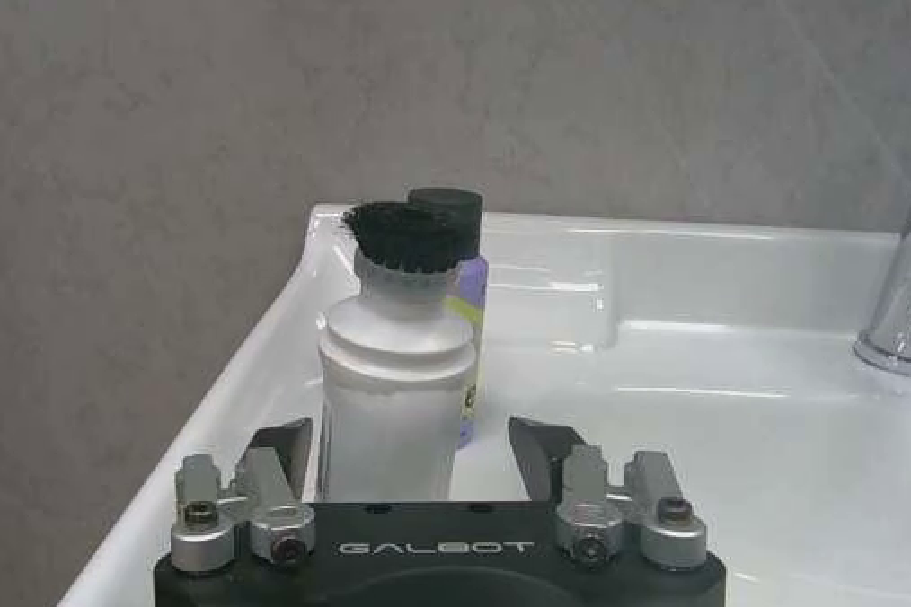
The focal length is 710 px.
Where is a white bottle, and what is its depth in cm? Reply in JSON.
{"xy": [396, 351], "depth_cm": 16.7}
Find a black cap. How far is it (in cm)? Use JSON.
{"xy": [412, 237], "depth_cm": 16.5}
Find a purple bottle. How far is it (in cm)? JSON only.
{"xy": [471, 300], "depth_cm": 32.2}
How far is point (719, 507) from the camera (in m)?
0.422
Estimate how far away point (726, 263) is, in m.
0.490
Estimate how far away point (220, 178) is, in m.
0.539
